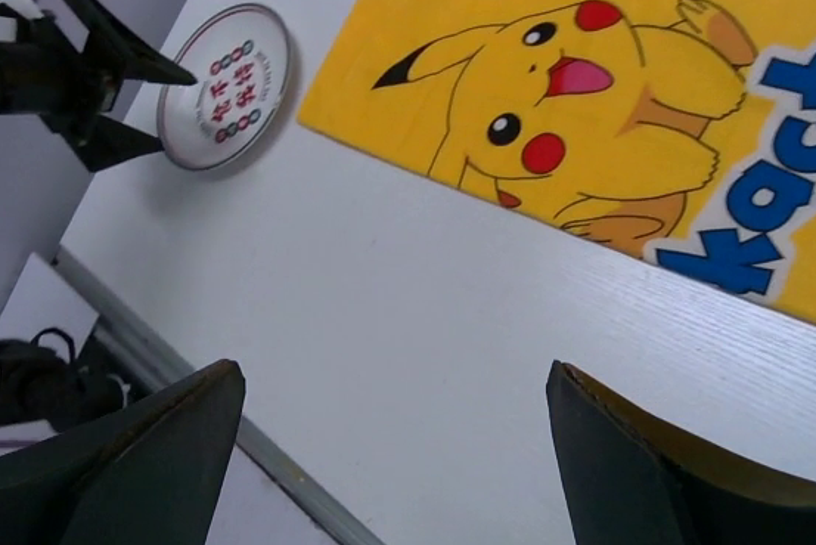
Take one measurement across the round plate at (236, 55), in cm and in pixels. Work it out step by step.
Actual span ~ 20.3 cm
Opposite edges: (189, 169), (260, 5)
Apparent span = sqrt((260 - 189)**2 + (169 - 5)**2) = 179 px
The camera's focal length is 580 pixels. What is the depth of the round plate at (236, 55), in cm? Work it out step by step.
Depth = focal length * actual span / apparent span = 580 * 20.3 / 179 = 65.8 cm
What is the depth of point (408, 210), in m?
0.51
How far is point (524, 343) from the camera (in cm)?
43.8
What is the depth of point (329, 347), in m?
0.52
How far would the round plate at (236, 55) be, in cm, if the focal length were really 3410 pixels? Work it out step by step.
Depth = focal length * actual span / apparent span = 3410 * 20.3 / 179 = 386.7 cm
